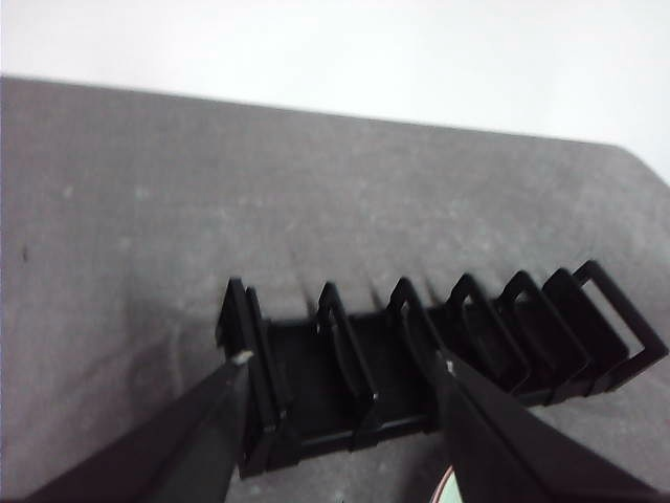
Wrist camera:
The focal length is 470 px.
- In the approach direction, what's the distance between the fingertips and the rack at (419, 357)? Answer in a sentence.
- The gripper's remaining advance to be level with the rack at (419, 357) is 0.252 metres.
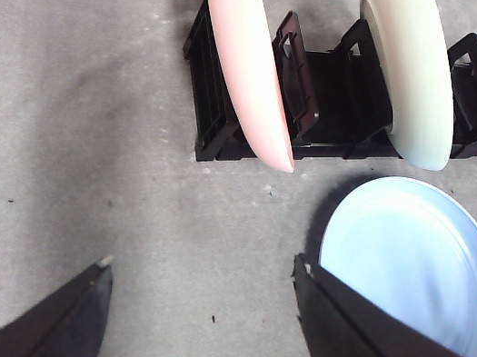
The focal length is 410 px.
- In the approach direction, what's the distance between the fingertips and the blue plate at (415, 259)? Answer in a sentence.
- The gripper's remaining advance to be level with the blue plate at (415, 259) is 0.238 metres.
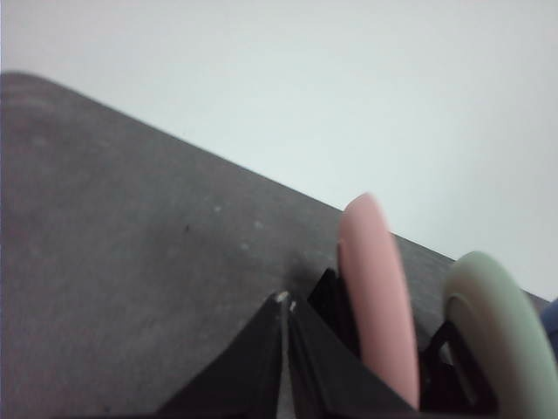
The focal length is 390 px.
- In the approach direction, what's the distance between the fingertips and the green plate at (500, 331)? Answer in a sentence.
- The gripper's remaining advance to be level with the green plate at (500, 331) is 0.165 metres.
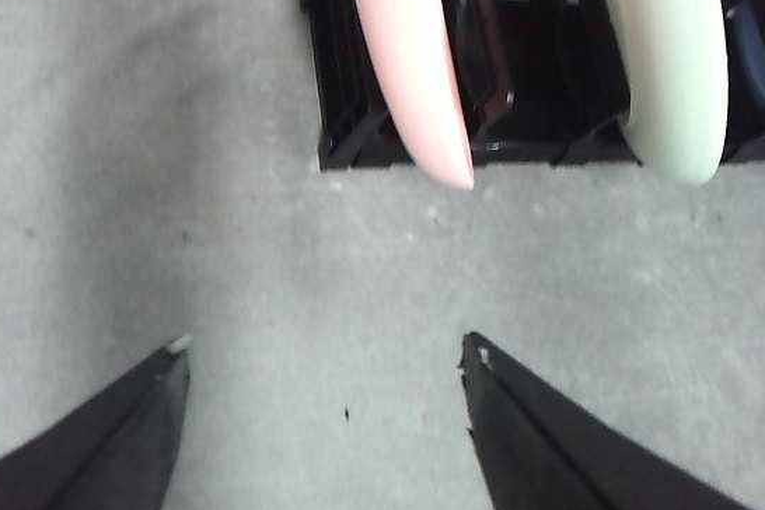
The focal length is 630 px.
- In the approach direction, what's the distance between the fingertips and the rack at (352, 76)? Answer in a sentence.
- The gripper's remaining advance to be level with the rack at (352, 76) is 0.216 metres.
